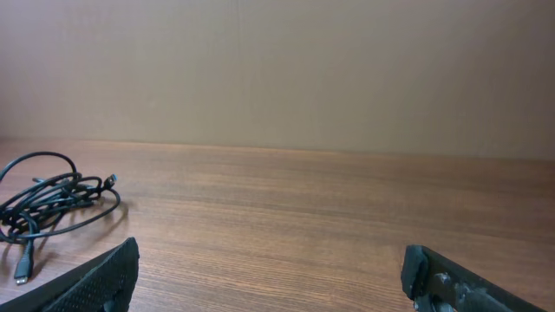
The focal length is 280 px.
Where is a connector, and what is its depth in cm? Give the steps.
Position in the image: (23, 269)
Edges: (20, 284), (32, 241)
Size in the image = sqrt((32 - 20)^2 + (284 - 241)^2) = 45 px
True size ≈ 5.3 cm
Distance = focal length * true size / size in the image = 280 * 5.3 / 45 = 33.0 cm
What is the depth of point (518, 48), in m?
0.483
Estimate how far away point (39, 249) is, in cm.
37.3
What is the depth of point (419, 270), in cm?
8.9
